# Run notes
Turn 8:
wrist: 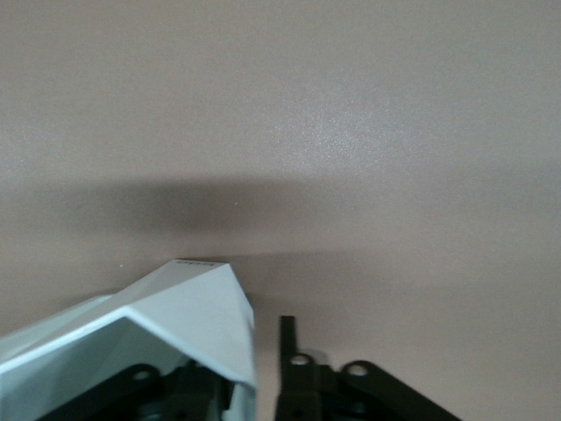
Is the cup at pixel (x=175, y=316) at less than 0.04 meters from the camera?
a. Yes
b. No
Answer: b. No
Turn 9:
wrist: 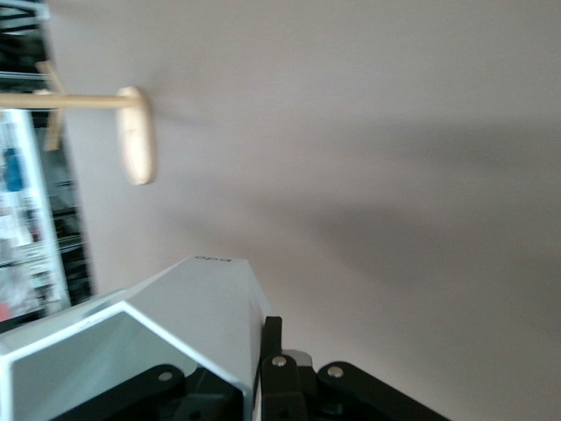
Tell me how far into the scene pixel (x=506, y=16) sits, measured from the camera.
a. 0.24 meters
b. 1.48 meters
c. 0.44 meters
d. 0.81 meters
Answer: a. 0.24 meters
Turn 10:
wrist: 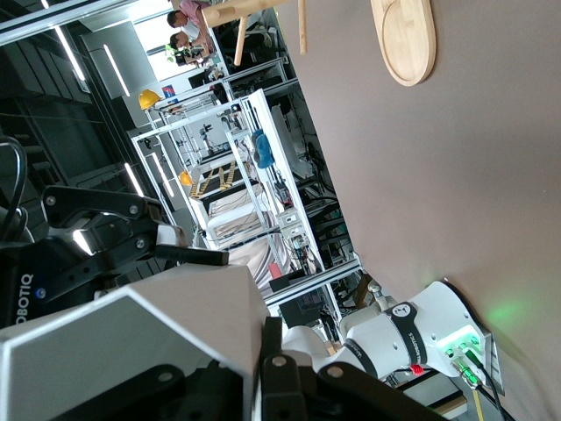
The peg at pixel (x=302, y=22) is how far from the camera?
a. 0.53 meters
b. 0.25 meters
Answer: a. 0.53 meters
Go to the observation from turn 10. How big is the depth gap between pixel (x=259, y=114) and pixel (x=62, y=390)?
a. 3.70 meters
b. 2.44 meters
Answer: b. 2.44 meters
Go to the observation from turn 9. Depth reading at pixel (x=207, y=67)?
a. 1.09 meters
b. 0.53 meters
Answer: b. 0.53 meters
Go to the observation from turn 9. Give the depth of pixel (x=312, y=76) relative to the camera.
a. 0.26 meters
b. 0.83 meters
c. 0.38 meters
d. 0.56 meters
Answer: c. 0.38 meters
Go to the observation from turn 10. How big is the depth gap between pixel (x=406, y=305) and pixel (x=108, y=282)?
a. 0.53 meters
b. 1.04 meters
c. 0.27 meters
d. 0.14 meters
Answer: a. 0.53 meters
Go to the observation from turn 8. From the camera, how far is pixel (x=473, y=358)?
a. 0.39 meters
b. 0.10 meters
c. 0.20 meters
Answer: c. 0.20 meters
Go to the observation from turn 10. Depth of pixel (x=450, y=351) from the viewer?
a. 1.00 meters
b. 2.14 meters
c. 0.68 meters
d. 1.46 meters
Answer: c. 0.68 meters
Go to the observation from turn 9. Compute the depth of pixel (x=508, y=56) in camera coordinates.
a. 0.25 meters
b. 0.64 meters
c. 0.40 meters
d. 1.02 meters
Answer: a. 0.25 meters
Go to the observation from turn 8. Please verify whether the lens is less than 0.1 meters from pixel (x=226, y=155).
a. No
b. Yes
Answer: a. No
